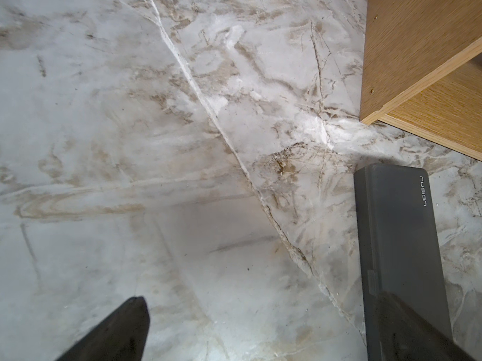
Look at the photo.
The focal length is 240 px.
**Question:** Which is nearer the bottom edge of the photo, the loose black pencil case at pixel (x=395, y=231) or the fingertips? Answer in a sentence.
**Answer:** The fingertips are closer to the bottom edge than the loose black pencil case at pixel (x=395, y=231).

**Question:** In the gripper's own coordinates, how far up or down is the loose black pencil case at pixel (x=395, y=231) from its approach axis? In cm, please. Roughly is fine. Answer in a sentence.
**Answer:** The up/down offset of the loose black pencil case at pixel (x=395, y=231) from the tool axis, in gripper coordinates, is 5 centimetres down.

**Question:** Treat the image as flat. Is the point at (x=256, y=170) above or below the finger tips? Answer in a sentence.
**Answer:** In the image, the point at (x=256, y=170) is above the finger tips.

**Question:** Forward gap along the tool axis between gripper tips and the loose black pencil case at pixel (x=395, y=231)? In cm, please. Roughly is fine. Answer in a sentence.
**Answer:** Along where the gripper points, the separation between its tips and the loose black pencil case at pixel (x=395, y=231) is 10 centimetres.

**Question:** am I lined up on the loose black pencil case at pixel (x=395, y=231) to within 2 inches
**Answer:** No.

